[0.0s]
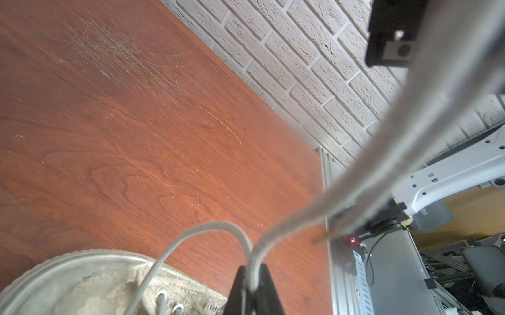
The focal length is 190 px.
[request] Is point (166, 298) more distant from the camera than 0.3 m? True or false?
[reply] False.
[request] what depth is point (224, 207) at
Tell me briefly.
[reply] The distance from the camera to point (224, 207) is 0.290 m.
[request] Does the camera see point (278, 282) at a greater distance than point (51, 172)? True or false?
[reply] True.
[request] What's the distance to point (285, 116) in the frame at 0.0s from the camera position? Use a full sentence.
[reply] From where the picture was taken, point (285, 116) in the frame at 0.0s is about 0.654 m away.
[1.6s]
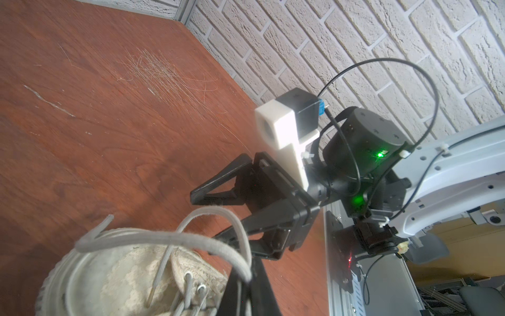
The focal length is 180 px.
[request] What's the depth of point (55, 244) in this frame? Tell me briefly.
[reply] The distance between the lens and point (55, 244) is 0.155 m.
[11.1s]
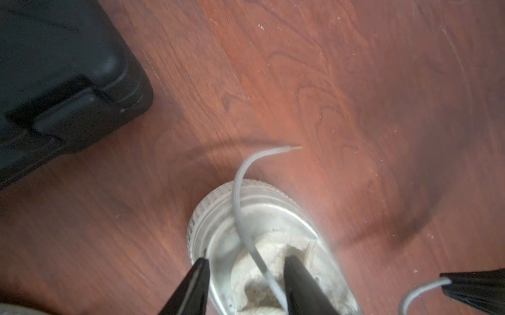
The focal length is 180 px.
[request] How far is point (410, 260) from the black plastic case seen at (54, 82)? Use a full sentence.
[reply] The distance of point (410, 260) from the black plastic case seen at (54, 82) is about 0.348 m.
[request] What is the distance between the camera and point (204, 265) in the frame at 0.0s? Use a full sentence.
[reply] The estimated depth of point (204, 265) in the frame at 0.0s from the camera is 0.228 m.
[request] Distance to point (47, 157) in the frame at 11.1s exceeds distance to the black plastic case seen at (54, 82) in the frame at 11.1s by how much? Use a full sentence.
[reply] Point (47, 157) in the frame at 11.1s is more remote from the camera than the black plastic case seen at (54, 82) in the frame at 11.1s by 0.023 m.
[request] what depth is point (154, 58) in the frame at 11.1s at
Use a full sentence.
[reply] The distance between the lens and point (154, 58) in the frame at 11.1s is 0.145 m.
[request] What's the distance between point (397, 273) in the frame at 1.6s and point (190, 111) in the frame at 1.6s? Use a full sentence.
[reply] Measured point to point, point (397, 273) in the frame at 1.6s and point (190, 111) in the frame at 1.6s are 0.869 m apart.
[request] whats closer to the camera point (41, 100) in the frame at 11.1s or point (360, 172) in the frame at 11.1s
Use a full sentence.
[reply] In the depth comparison of point (41, 100) in the frame at 11.1s and point (360, 172) in the frame at 11.1s, the closer one is point (41, 100) in the frame at 11.1s.
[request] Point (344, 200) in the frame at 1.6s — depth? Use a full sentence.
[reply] Point (344, 200) in the frame at 1.6s appears at a camera distance of 0.270 m.
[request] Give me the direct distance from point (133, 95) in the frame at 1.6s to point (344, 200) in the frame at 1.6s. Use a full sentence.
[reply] Between point (133, 95) in the frame at 1.6s and point (344, 200) in the frame at 1.6s, the distance is 0.374 m.
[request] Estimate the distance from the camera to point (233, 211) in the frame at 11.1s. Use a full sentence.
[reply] Seen from the camera, point (233, 211) in the frame at 11.1s lies at a depth of 0.112 m.
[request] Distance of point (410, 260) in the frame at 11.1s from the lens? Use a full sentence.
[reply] The z-distance from the camera to point (410, 260) in the frame at 11.1s is 0.216 m.
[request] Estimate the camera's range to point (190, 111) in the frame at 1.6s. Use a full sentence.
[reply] From where the picture was taken, point (190, 111) in the frame at 1.6s is about 0.366 m away.
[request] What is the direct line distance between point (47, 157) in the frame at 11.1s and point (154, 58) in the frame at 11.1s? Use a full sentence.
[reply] The straight-line distance between point (47, 157) in the frame at 11.1s and point (154, 58) in the frame at 11.1s is 0.097 m.
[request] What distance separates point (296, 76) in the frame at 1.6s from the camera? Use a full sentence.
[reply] Point (296, 76) in the frame at 1.6s appears at a camera distance of 0.577 m.
